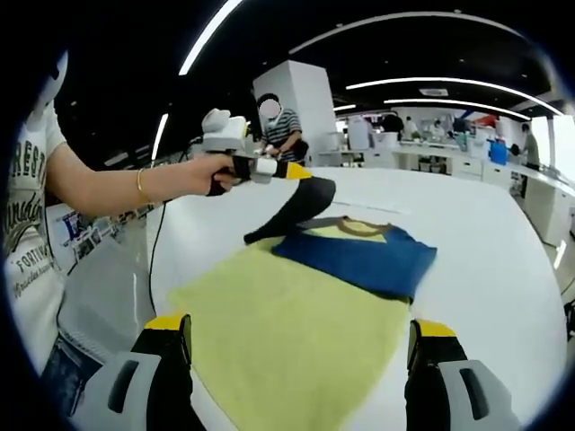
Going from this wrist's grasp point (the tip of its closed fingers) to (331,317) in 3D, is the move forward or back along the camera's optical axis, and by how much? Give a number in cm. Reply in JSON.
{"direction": "forward", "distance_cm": 9.5}

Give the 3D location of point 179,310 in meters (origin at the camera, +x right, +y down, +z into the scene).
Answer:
(-0.207, 0.139, 0.267)

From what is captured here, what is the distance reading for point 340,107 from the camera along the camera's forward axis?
503.1 centimetres

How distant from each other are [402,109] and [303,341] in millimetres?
7287

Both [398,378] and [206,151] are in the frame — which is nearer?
[398,378]

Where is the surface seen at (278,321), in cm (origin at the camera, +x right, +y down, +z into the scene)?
(-2.5, 12.0, 23.1)

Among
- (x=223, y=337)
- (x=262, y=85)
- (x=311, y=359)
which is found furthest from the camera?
(x=262, y=85)

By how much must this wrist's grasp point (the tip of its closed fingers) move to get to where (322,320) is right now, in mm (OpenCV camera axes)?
(20, 58, 95)

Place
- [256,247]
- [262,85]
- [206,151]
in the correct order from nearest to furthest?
[206,151]
[256,247]
[262,85]

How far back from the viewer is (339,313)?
0.23 meters

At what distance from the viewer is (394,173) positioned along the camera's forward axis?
2.770ft

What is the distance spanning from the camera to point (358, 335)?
190mm

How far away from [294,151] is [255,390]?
1.82 meters

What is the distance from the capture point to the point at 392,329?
182mm

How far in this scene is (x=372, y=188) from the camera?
0.69 m

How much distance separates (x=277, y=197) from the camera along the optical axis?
0.78 m

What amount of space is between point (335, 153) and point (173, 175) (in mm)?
3059

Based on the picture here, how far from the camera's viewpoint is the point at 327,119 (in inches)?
113.00

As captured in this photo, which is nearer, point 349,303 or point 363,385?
point 363,385

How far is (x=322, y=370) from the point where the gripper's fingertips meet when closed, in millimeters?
97

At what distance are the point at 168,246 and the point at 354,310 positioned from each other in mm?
597

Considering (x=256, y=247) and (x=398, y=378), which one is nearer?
(x=398, y=378)

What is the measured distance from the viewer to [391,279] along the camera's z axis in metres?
0.25

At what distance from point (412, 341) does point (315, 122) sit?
320.8 centimetres

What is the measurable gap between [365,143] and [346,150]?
0.30 metres

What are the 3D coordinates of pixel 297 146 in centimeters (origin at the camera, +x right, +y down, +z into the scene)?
(0.5, -81.5, 171.1)

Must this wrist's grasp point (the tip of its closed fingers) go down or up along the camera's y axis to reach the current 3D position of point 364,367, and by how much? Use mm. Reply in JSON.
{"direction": "down", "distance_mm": 86}
